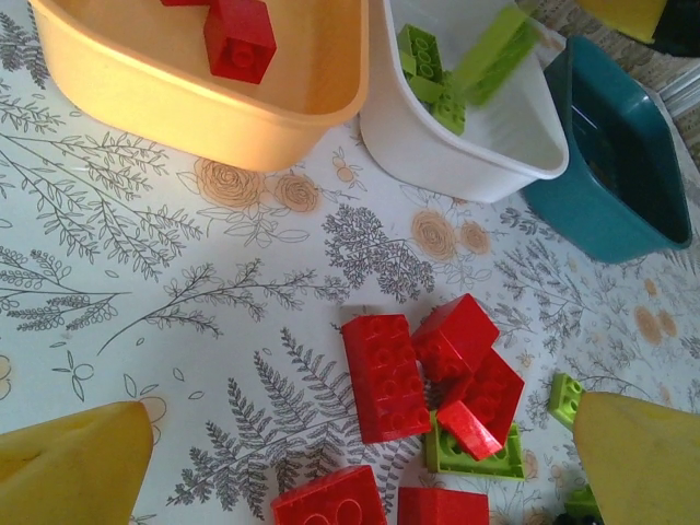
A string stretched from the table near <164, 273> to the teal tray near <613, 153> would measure 20.8 inches.
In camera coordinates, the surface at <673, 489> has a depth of 2.6 inches.
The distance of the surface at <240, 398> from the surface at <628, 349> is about 13.7 inches.
